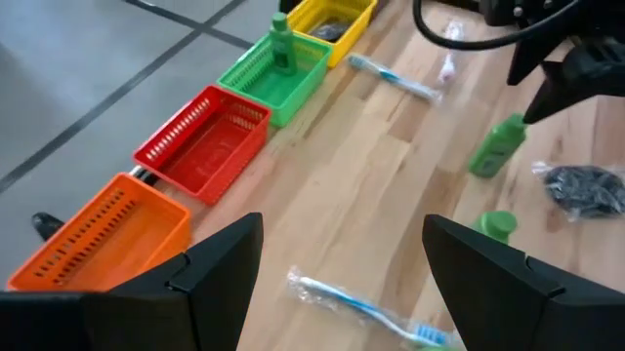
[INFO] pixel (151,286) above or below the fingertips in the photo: Below.
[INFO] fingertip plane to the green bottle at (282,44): 0.434 m.
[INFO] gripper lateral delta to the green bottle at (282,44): Left: 0.061 m.
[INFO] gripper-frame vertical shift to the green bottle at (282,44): Up: 0.084 m.
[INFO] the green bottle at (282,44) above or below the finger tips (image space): Above.
